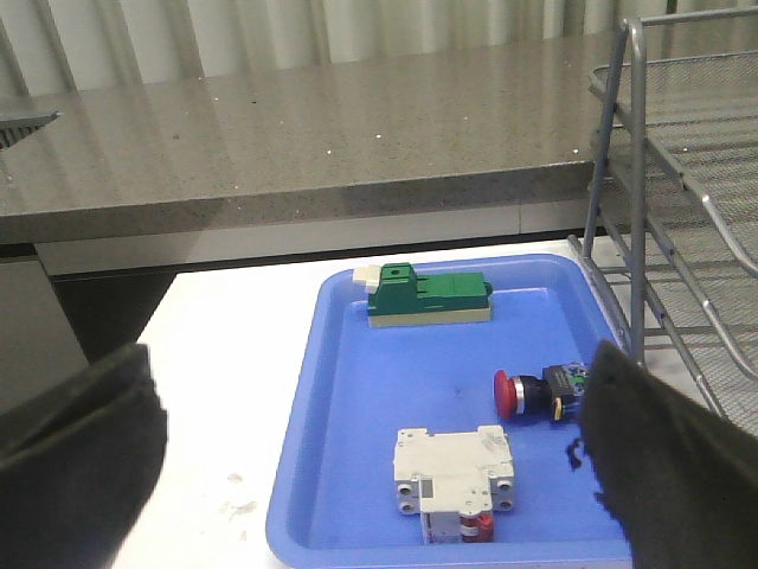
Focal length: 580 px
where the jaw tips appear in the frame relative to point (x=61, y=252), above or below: below
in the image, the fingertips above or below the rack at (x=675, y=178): below
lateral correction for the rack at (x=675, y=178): right
